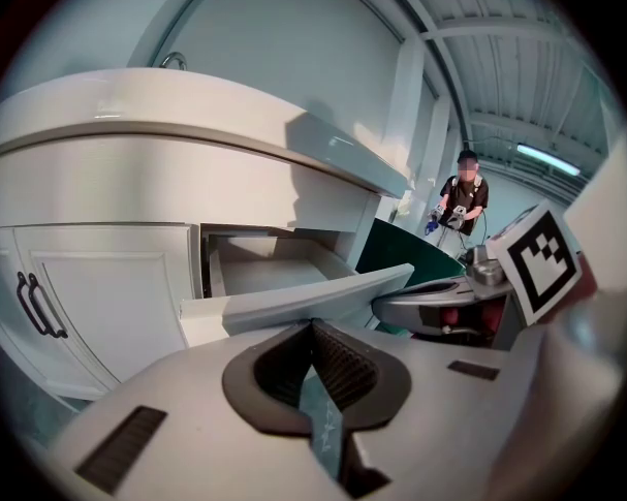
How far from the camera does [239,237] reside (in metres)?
0.278

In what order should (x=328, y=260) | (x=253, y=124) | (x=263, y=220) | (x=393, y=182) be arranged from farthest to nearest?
(x=328, y=260) > (x=393, y=182) > (x=263, y=220) > (x=253, y=124)

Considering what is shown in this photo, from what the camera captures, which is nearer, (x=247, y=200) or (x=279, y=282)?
(x=247, y=200)

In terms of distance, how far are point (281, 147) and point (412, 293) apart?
20.3 cm

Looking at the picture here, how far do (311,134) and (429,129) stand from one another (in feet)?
7.420

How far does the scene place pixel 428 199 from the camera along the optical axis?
1.578 meters

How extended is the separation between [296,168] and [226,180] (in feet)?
0.286

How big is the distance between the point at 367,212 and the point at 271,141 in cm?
23.7

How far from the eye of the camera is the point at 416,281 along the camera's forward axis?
0.413 metres

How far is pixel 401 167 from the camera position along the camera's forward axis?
105.0 cm

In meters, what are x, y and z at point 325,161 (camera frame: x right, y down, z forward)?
(0.015, -0.102, 0.164)

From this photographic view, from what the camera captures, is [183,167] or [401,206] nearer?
[183,167]

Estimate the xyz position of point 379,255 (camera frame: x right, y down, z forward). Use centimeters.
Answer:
(21.1, 1.7, 47.7)

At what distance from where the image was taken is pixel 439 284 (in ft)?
0.507

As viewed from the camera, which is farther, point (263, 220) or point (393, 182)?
point (393, 182)

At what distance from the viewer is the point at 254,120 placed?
106 mm

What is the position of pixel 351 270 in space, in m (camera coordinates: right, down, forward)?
(0.076, 0.039, 0.304)

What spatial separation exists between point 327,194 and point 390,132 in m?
1.250

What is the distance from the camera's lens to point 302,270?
0.350 m

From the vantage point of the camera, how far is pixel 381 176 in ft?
0.741

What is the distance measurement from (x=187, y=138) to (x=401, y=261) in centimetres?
52.4

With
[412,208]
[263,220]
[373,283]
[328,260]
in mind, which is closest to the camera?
[373,283]

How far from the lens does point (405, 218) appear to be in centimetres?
174.9
